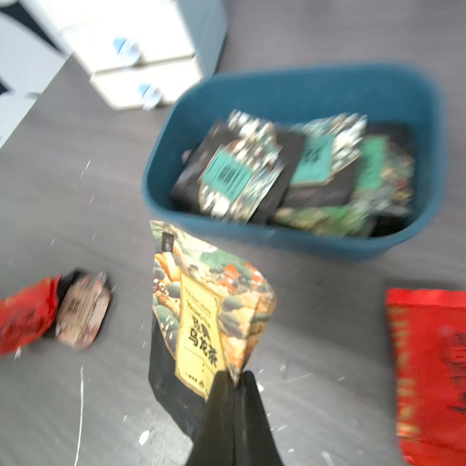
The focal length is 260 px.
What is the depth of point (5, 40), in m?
0.500
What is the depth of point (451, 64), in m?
0.280
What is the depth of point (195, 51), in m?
0.323
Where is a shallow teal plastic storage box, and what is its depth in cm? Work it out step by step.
Pixel: (386, 91)
Edge pixels: (145, 169), (445, 158)
Size in the image = sqrt((445 - 145)^2 + (169 - 158)^2) = 300 px
Real size ≈ 24.3 cm
Distance from the camera = focal length * real size / size in the image = 260 * 24.3 / 300 = 21.1 cm
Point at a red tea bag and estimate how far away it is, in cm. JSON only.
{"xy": [448, 434], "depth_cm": 16.4}
